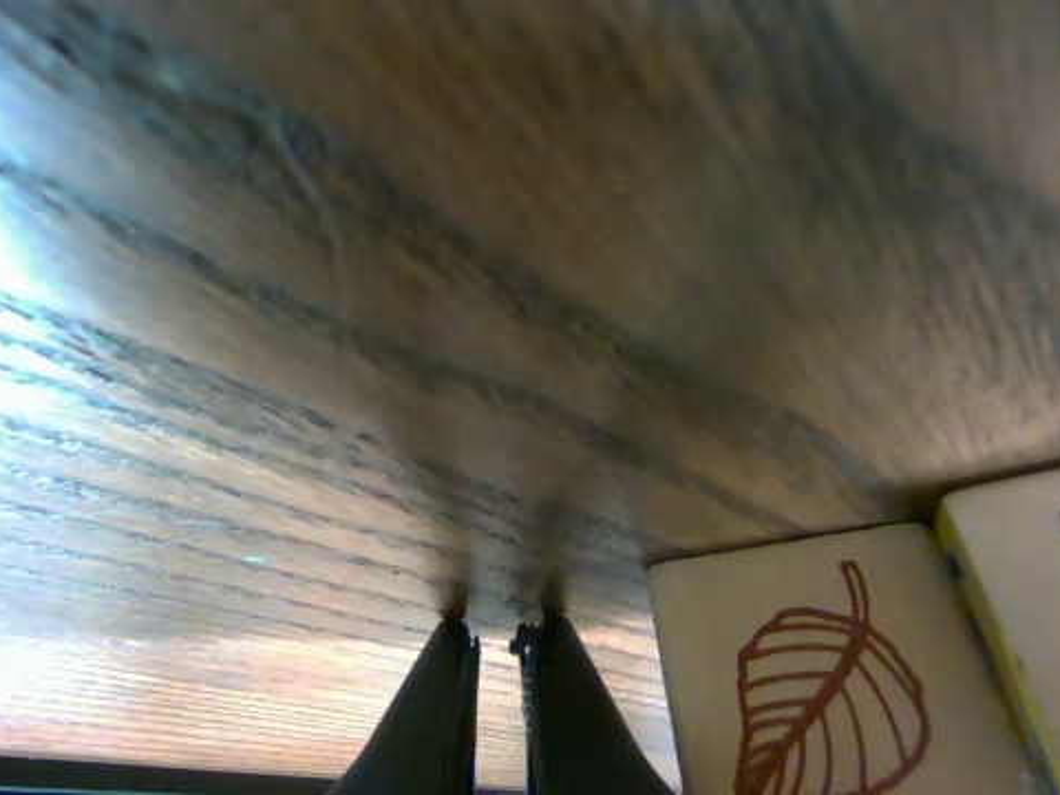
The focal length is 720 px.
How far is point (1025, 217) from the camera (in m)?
0.04
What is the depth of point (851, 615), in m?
0.07
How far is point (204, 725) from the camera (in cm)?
14.6
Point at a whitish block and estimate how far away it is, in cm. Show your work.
Location: (829, 681)
Endpoints: (671, 706), (981, 655)
Span in pixels = √((981 - 671)² + (706 - 655)²) = 314 px
Physical span ≈ 2.7 cm
Depth = focal length × physical span / span in pixels = 720 × 2.7 / 314 = 6.2 cm
